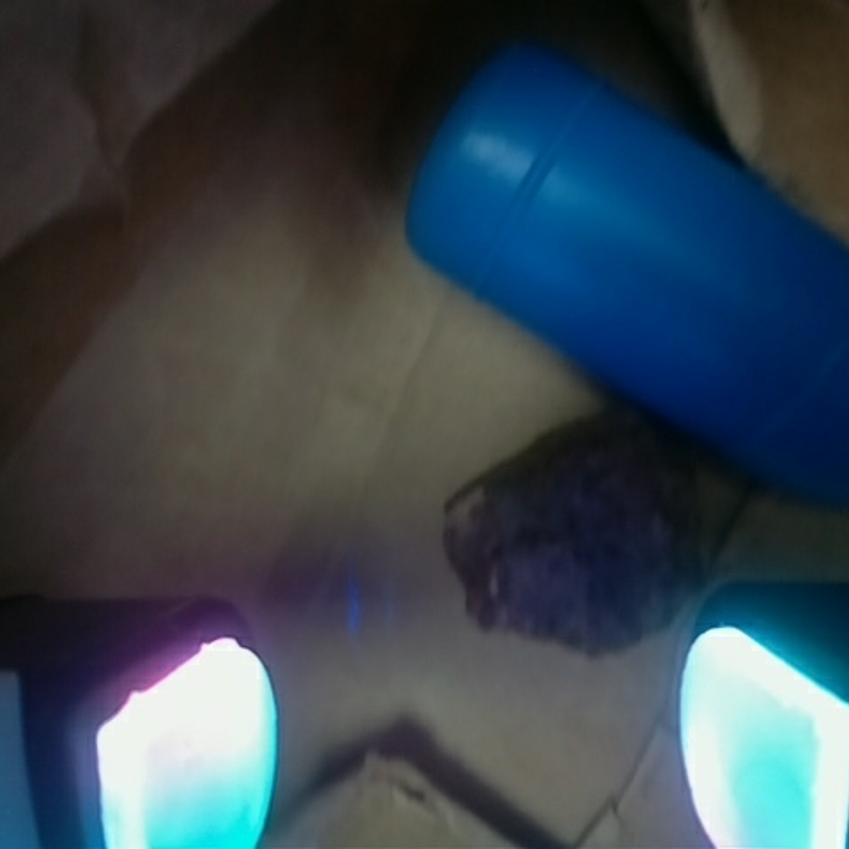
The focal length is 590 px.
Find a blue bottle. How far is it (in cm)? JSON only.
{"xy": [713, 301], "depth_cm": 7.5}
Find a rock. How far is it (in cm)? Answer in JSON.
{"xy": [582, 529], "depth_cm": 8.2}
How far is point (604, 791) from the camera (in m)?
0.10
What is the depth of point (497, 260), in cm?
8.2
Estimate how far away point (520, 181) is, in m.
0.08
